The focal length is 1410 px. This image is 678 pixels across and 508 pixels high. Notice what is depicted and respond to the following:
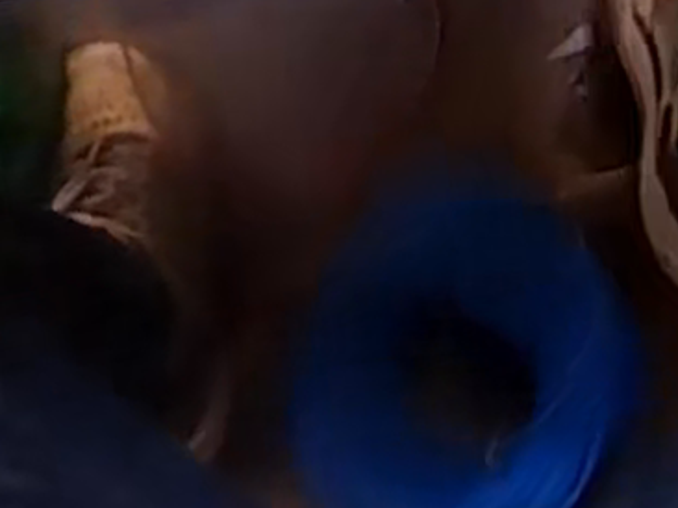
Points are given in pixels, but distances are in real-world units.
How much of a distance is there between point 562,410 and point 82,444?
1.178 ft

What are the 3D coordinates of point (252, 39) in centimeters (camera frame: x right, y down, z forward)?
(-5.5, -13.8, 91.4)

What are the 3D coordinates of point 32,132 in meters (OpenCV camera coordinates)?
(-0.168, -0.067, 0.787)

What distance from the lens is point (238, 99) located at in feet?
3.015

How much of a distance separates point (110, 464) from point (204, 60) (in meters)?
0.438

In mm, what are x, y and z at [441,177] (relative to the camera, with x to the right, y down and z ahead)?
(69, -51, 937)

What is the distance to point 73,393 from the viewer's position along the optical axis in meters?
0.540

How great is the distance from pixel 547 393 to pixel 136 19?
34.7cm

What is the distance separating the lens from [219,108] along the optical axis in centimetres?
91.8

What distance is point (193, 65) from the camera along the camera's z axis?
35.84 inches

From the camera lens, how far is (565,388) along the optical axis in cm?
80.3

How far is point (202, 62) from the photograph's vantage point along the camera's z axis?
0.911 m

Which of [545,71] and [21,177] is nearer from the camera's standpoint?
[21,177]

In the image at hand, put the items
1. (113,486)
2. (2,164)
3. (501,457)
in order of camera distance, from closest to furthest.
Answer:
1. (113,486)
2. (2,164)
3. (501,457)

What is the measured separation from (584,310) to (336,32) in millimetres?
250

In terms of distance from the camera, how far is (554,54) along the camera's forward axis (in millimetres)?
923

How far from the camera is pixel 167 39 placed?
901mm

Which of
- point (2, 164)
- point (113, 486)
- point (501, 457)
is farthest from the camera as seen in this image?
point (501, 457)

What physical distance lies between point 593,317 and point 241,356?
0.695 feet

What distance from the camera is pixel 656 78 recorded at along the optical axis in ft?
2.685

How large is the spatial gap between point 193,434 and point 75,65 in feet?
0.804

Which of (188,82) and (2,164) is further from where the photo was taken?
(188,82)
